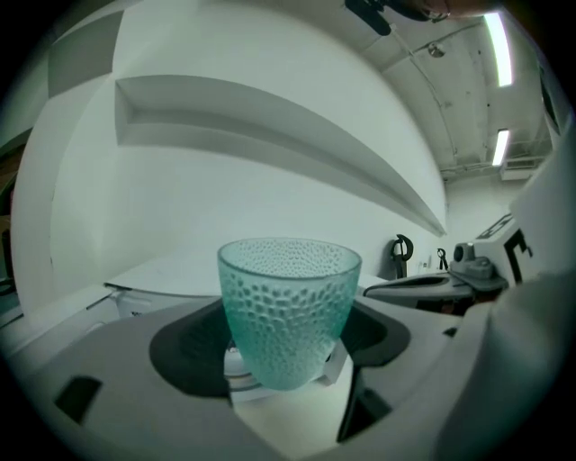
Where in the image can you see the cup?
(289, 302)

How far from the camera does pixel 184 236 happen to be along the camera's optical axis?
34.4 cm

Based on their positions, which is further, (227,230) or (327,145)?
(327,145)

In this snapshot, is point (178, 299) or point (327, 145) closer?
point (178, 299)

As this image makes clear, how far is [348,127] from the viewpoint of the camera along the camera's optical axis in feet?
1.35

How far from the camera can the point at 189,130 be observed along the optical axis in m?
0.33

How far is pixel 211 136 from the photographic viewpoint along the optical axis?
1.203 feet

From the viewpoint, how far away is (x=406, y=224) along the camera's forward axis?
3.397ft

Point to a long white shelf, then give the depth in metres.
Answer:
(269,135), 0.456 metres

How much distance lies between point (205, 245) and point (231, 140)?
36.1 centimetres

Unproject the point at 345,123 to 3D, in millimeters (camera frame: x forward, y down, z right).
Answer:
(403, -394, 210)

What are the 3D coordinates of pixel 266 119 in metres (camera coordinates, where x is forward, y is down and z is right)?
(0.401, -0.396, -0.076)

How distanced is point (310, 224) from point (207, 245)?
0.38 m

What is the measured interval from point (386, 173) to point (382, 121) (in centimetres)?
29.0

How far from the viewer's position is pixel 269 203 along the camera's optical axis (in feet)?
1.52

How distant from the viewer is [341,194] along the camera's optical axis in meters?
0.62

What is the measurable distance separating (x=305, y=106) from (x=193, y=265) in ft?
1.95

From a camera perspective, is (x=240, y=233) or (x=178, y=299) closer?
(x=178, y=299)

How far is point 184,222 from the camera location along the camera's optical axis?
1.130 feet
